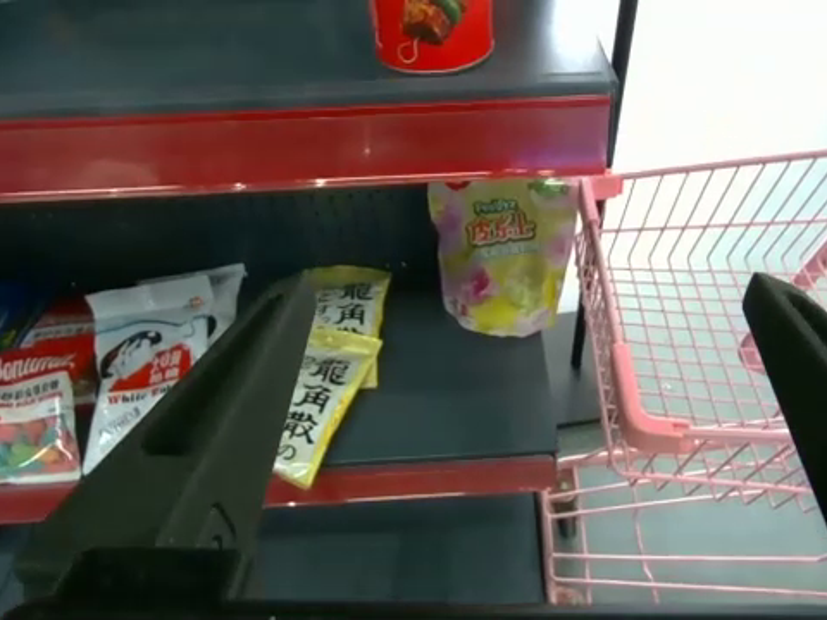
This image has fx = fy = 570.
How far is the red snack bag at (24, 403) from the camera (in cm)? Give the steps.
Real size: about 15.4 cm
Endpoints: (17, 483), (30, 348)
Size in the image = sqrt((30 - 17)^2 + (483 - 348)^2) = 136 px
Depth = focal length * real size / size in the image = 570 * 15.4 / 136 = 64.5 cm
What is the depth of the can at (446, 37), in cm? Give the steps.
Real size: about 5.9 cm
Endpoints: (376, 37), (491, 37)
Size in the image = 491 - 376 = 115 px
Depth = focal length * real size / size in the image = 570 * 5.9 / 115 = 29.2 cm
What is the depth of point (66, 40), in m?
0.34
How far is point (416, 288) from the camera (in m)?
0.77
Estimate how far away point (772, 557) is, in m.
0.98
